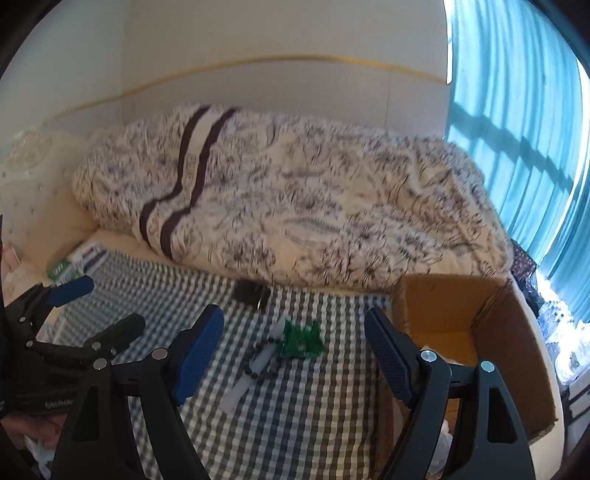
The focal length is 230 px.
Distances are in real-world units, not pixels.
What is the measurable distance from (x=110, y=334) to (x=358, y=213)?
1.704 ft

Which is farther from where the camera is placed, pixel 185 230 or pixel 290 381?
pixel 185 230

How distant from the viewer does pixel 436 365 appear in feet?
0.21

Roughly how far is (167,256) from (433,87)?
4.336ft

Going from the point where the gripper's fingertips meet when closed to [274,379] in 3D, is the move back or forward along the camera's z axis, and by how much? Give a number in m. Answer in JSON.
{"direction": "forward", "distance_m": 0.188}

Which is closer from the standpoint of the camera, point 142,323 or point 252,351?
point 142,323

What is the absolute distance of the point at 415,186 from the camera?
51.2 cm

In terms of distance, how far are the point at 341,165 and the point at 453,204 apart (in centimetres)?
32.7

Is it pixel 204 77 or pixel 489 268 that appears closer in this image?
pixel 489 268

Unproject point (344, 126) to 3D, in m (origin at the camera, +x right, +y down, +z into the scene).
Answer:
(0.165, -0.400, 0.659)

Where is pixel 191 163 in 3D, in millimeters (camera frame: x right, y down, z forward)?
(-342, -279, 663)

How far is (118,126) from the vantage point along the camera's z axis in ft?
3.42

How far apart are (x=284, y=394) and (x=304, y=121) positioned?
30.22 inches

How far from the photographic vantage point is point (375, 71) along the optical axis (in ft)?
2.60

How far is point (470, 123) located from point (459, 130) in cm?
9.3

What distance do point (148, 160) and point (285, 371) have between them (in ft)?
2.67

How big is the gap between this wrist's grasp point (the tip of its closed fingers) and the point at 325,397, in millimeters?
254

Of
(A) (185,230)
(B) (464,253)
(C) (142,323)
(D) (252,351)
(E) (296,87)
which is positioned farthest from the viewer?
(E) (296,87)

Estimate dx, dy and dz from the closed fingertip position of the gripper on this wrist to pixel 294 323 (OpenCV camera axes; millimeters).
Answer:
(-2, 101, 275)

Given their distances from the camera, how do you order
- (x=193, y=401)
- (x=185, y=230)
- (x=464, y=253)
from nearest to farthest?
(x=193, y=401) → (x=464, y=253) → (x=185, y=230)

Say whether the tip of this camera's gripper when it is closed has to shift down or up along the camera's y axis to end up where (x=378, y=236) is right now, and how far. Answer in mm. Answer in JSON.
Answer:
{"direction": "up", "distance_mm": 61}

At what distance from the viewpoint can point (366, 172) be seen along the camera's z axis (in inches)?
22.70

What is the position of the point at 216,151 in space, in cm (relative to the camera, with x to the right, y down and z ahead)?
(-25.2, -31.1, 65.8)

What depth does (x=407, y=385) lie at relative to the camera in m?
0.06

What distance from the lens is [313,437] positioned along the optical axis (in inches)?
9.37

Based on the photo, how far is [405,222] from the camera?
49.0cm

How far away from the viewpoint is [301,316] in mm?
417
